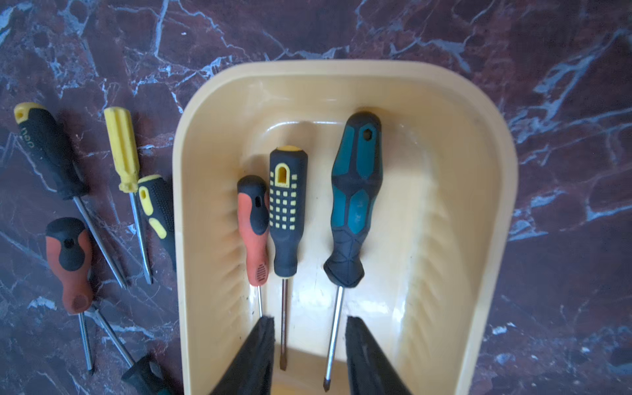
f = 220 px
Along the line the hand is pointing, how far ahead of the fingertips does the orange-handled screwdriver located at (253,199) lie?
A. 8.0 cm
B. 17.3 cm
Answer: A
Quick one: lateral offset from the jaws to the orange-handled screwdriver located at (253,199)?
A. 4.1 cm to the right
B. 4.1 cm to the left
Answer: B
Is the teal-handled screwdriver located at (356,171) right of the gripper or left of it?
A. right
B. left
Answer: A
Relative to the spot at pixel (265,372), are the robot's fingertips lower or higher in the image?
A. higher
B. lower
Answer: A
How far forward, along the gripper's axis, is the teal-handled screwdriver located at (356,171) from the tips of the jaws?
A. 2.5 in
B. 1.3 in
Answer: A
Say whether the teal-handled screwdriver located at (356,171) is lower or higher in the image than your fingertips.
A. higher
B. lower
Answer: A
